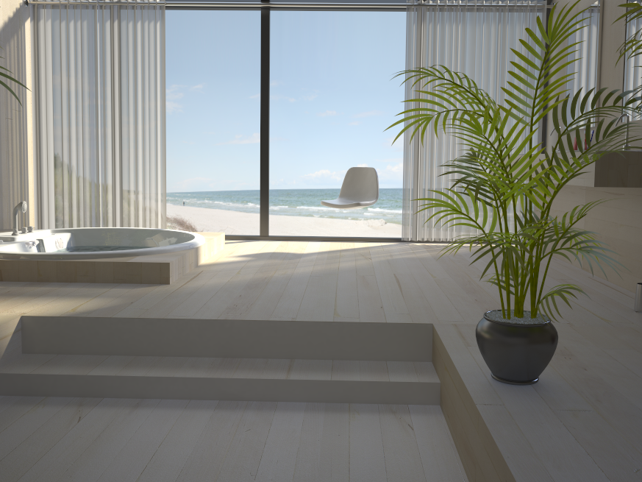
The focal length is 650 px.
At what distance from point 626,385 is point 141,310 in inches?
81.3

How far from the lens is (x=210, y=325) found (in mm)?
2913

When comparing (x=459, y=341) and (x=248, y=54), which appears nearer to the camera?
(x=459, y=341)

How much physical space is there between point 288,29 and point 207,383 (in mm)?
14139

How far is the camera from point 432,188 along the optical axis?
222 inches

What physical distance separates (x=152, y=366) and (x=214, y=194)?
13.2 m

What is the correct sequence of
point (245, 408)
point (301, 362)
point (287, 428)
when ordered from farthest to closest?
1. point (301, 362)
2. point (245, 408)
3. point (287, 428)

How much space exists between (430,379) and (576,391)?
728 millimetres

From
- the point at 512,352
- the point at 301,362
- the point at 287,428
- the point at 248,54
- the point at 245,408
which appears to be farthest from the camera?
the point at 248,54

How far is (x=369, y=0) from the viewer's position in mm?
5607

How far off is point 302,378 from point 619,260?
2207 mm

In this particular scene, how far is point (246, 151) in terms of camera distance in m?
15.8

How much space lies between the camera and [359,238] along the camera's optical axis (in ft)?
19.2

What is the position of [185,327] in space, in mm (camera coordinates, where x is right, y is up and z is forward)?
(-600, -381, 2919)

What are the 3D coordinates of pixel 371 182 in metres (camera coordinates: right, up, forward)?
(0.42, 0.49, 5.42)

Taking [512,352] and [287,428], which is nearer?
[512,352]

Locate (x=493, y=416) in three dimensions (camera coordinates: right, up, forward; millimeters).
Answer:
(480, -487, 1822)

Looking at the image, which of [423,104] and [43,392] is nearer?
[43,392]

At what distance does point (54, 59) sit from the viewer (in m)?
5.66

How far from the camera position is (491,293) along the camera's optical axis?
3569mm

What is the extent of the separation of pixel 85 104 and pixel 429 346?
415 centimetres

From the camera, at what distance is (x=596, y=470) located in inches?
59.4

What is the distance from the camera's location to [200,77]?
15385 mm
